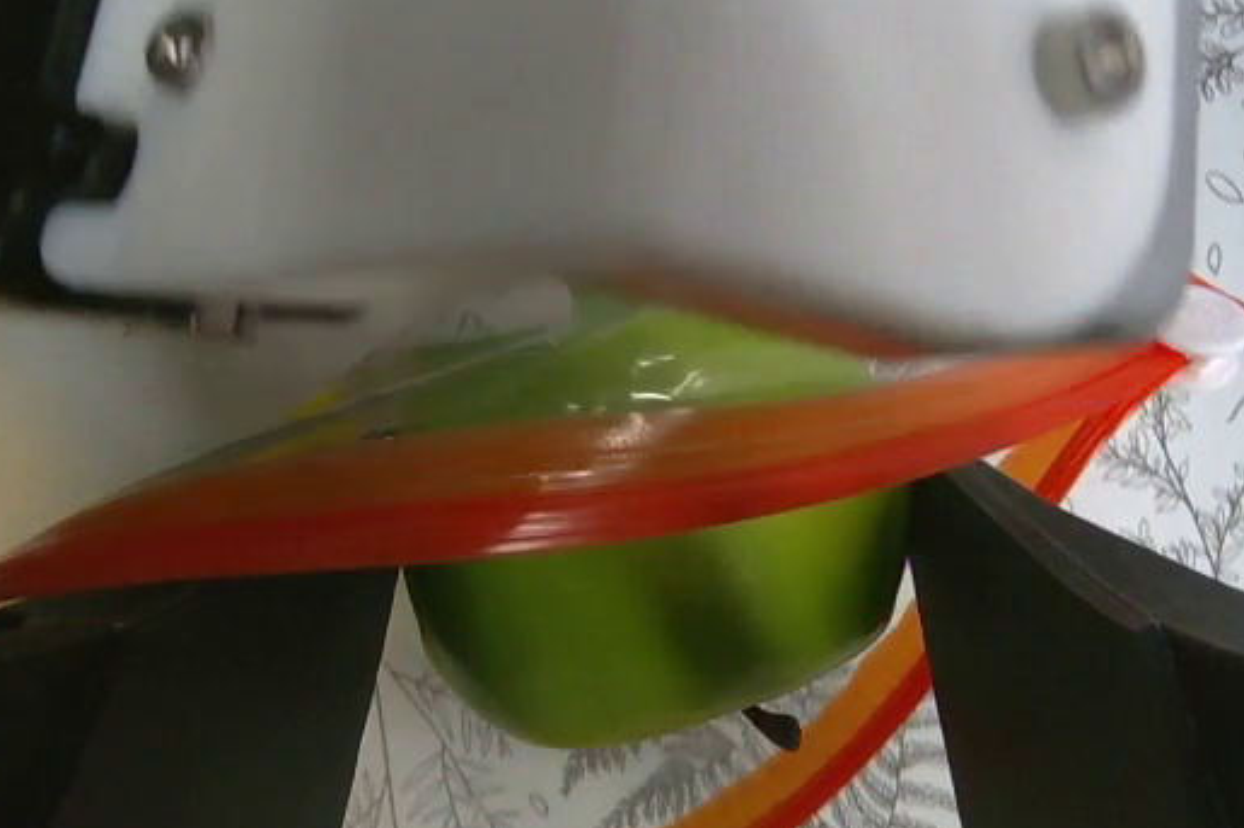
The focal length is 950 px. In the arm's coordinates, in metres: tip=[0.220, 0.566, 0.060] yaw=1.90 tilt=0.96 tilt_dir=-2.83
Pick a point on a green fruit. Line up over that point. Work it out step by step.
Green fruit: pixel (580, 648)
Spot straight below the gripper: (656, 455)
Error right in the image: about -0.010 m
Error up in the image: about -0.022 m
Image right, in the arm's axes = (cos(yaw), sin(yaw)) = (cos(1.90), sin(1.90)) = (-0.323, 0.946)
Image up, in the arm's axes = (-sin(yaw), cos(yaw)) = (-0.946, -0.323)
Move = error right * image right + error up * image up = -0.010 * (-0.323, 0.946) + (-0.022) * (-0.946, -0.323) = (0.024, -0.002) m
Goal = tip + move = (0.220, 0.566) + (0.024, -0.002) = (0.244, 0.564) m
Length of the move = sqrt(0.024^2 + (-0.002)^2) = 0.024 m
Lined up before moving (within 0.02 m)? 0.024 >= 0.02, so no
